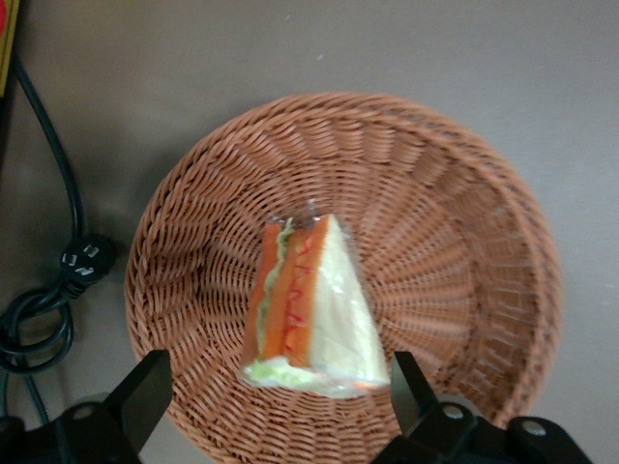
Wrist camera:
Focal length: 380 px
Question: Confirm or deny: the sandwich at pixel (314, 304) is wider than 6 in.
Answer: no

Question: Estimate depth: the sandwich at pixel (314, 304). I need it in inches. Just the number.
Answer: 7.9

Question: What's the biggest dimension of the sandwich at pixel (314, 304)? I need it in inches. Just the number.
Answer: 4.3

